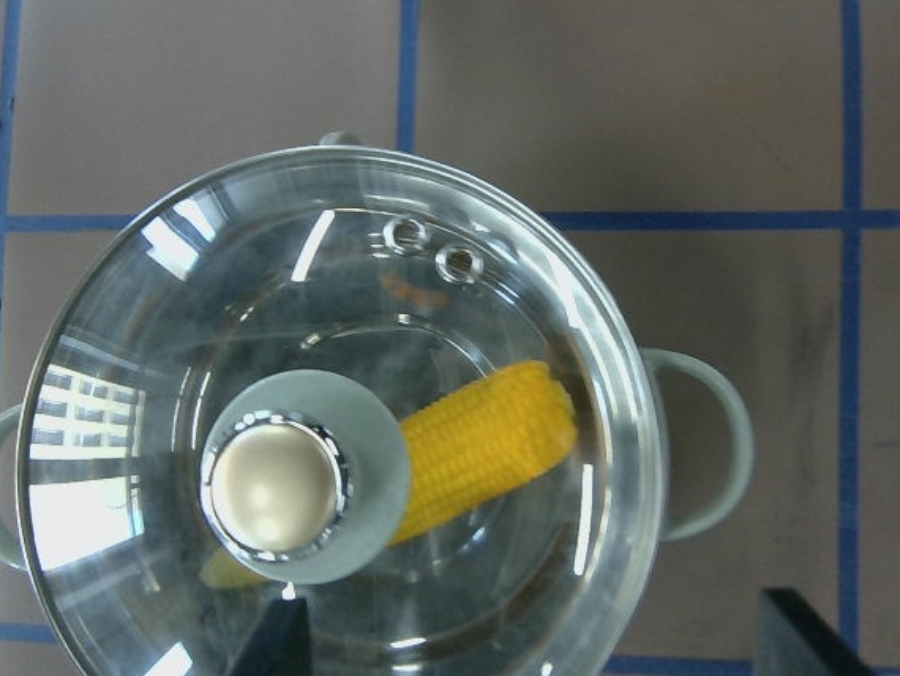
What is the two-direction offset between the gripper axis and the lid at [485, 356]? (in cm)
left 0.6; up 3.1
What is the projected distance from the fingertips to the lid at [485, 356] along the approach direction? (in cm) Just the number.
20.5
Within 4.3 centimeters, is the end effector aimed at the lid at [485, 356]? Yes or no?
yes
